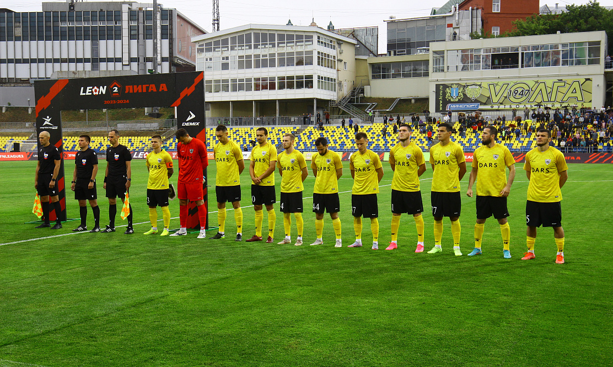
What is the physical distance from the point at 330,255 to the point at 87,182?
19.1 feet

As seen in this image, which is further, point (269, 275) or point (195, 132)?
point (195, 132)

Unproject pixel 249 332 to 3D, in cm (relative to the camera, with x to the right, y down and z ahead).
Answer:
(-56, 146, 536)

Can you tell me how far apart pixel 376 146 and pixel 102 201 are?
33.7 meters

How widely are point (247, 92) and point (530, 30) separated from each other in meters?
32.3

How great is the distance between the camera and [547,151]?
8.42 meters

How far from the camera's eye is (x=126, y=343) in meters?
5.07

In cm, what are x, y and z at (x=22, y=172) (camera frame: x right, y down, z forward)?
(-1675, -67, 3222)

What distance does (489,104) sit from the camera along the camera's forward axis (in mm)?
53094

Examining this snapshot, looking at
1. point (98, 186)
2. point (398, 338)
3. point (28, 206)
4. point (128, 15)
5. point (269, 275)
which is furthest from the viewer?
point (128, 15)

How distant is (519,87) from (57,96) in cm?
4716

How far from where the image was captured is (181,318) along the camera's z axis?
18.9ft

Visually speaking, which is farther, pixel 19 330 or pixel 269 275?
pixel 269 275

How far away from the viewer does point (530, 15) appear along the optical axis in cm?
6981

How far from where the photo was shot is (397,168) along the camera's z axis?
9664 millimetres

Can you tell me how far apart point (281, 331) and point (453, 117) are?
50.6 meters

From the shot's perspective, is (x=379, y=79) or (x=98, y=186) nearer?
(x=98, y=186)

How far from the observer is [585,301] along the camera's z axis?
6.30 meters

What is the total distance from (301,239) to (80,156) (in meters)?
5.23

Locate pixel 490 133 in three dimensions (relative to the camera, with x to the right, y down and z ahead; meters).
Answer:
(2.96, -0.81, 8.75)

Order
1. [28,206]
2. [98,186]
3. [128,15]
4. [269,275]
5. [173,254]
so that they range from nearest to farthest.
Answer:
1. [269,275]
2. [173,254]
3. [28,206]
4. [98,186]
5. [128,15]

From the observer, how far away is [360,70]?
69.8 metres

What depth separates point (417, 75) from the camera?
64938 mm
